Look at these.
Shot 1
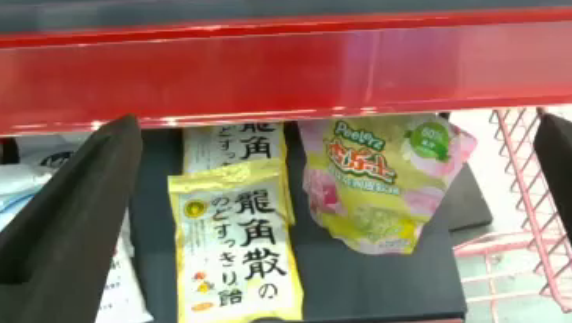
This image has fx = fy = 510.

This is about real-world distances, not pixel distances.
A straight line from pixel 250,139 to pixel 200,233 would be 5 inches long.
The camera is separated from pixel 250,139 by 25 inches.
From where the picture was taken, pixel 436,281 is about 21 inches away.
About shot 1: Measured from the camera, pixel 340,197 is 20 inches away.
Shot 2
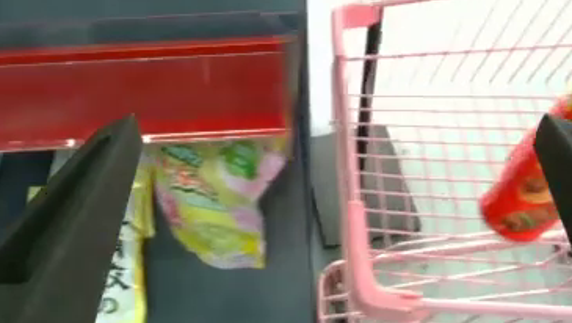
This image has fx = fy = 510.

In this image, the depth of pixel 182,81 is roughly 7 inches.
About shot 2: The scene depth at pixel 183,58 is 7 inches.
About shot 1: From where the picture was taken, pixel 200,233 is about 22 inches away.
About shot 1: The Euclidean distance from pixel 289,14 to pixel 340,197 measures 14 inches.
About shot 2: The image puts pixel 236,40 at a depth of 7 inches.
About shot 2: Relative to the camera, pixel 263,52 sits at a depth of 7 inches.
